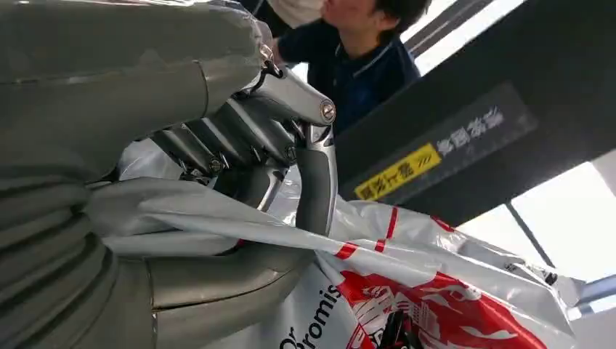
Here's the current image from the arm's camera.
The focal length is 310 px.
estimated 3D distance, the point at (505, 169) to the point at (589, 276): 2577 mm
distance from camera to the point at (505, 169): 278 mm
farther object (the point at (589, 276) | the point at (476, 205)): the point at (589, 276)
